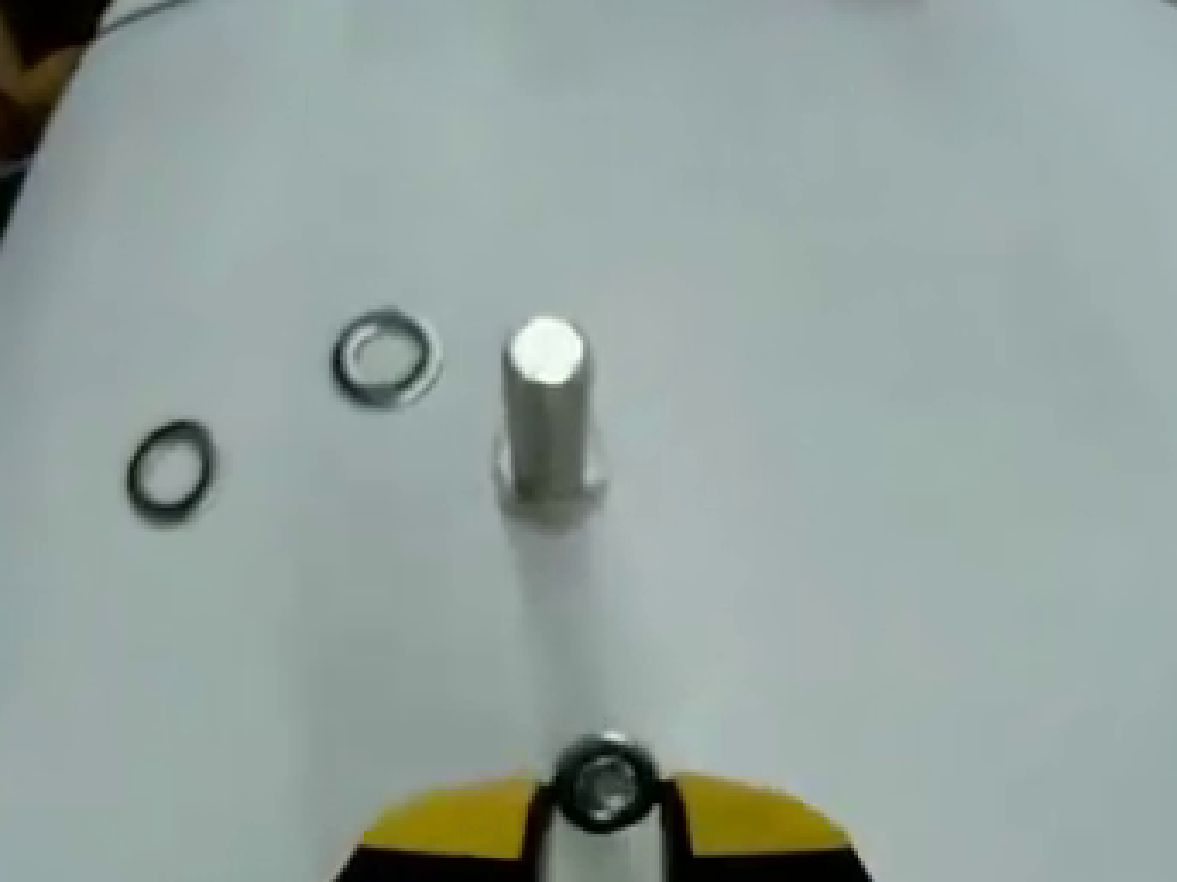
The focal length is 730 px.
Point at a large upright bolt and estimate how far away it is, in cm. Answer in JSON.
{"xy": [543, 406], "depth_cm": 15.6}
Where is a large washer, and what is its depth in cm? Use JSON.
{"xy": [382, 358], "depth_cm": 22.6}
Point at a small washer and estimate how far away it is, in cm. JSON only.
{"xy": [609, 787], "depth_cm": 12.5}
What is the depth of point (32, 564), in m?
0.192
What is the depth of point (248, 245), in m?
0.246
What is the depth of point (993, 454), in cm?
22.0
